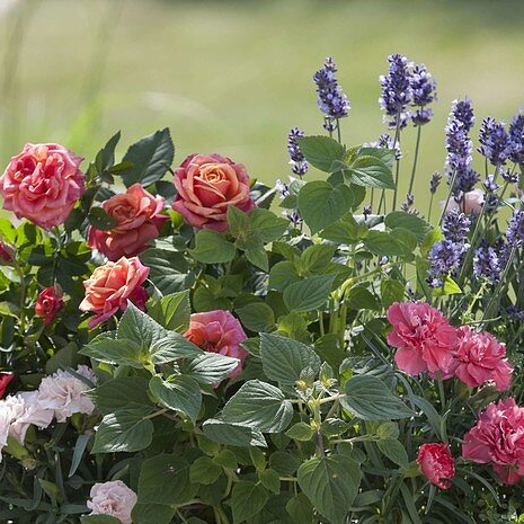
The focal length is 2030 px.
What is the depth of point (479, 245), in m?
1.466
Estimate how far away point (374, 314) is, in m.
1.454
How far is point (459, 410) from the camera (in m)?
1.425
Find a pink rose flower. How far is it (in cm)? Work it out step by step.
Position in the image: (42, 184)
Edge pixels: (17, 214), (68, 150)
Apparent span = √((68 - 17)² + (214 - 150)²) = 82 px
Actual span ≈ 5.7 cm
Distance = focal length · actual span / apparent span = 2030 · 5.7 / 82 = 141.1 cm
